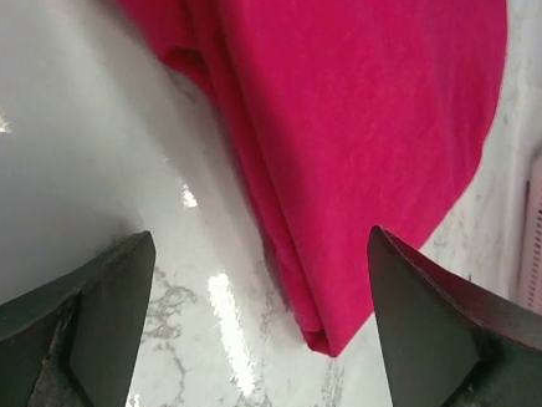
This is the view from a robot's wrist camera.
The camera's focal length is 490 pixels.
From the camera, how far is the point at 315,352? 10.2 in.
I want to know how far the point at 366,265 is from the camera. 8.4 in.
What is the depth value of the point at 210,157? 6.5 in.
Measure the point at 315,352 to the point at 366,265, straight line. 2.8 in.
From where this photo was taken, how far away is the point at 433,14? 8.4 in.
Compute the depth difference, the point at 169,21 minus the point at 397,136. -3.1 in.
